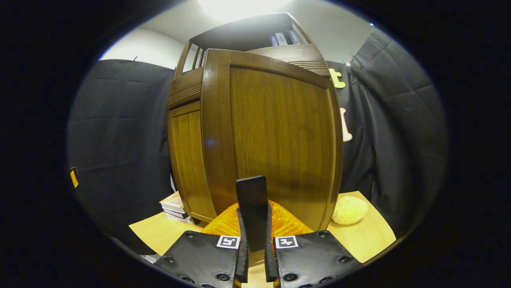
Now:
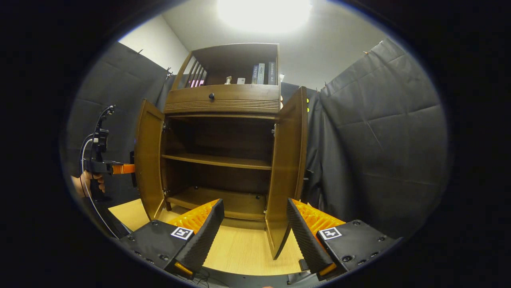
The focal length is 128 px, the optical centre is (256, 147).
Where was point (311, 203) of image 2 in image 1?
[363, 194]
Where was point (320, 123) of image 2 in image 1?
[361, 97]
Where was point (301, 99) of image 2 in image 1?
moved
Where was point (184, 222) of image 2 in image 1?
on the gripper
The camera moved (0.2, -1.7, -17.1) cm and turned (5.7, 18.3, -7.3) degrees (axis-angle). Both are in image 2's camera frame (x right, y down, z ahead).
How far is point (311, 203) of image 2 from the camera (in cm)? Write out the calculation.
In image 1: (363, 194)
Lens distortion: too large to triangulate
Depth by eye ≈ 111.7 cm
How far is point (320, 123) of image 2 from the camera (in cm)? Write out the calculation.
In image 1: (361, 97)
Lens distortion: too large to triangulate
Depth by eye ≈ 122.6 cm
